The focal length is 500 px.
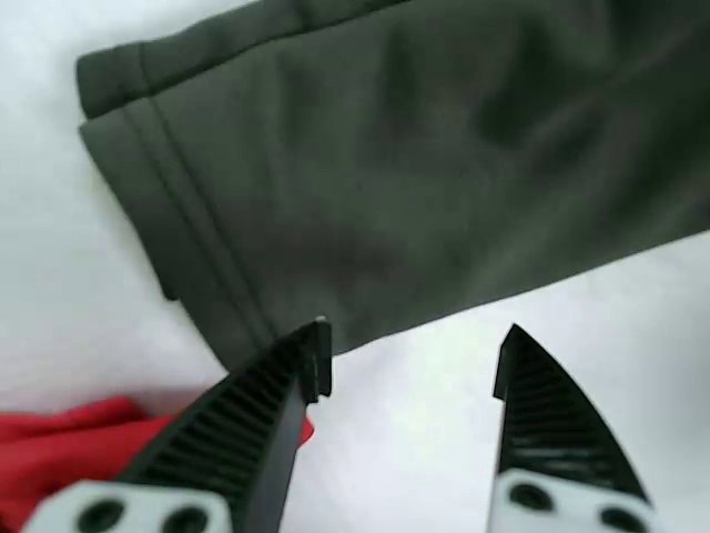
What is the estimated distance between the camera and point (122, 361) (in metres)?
0.18

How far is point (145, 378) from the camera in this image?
18.3cm

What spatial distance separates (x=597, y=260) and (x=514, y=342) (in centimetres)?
6.8

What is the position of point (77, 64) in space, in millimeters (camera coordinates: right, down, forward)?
(-75, -55, 136)

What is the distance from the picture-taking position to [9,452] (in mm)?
168

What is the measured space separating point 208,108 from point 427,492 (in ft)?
0.58

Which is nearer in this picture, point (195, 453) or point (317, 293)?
point (195, 453)

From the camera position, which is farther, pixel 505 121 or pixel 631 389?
pixel 631 389

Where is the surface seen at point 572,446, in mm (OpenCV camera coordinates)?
(38, 31, 86)

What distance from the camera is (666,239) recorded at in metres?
0.17

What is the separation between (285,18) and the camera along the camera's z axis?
13.4 centimetres

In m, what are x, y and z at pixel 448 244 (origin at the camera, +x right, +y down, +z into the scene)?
(0.031, -0.007, 0.163)

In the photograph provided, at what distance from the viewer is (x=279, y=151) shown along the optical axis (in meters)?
0.15

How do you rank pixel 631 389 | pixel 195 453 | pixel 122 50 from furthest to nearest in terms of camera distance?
pixel 631 389, pixel 122 50, pixel 195 453

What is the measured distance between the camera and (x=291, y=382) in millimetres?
109

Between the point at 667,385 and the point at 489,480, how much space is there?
80 mm

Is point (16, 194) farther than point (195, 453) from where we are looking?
Yes

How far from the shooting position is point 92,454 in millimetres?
169

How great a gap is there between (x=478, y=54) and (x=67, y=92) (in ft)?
0.38

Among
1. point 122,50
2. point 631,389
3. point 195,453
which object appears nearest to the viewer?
point 195,453

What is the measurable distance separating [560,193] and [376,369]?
0.09 metres

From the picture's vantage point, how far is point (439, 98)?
14.3cm

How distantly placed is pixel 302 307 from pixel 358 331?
0.072ft
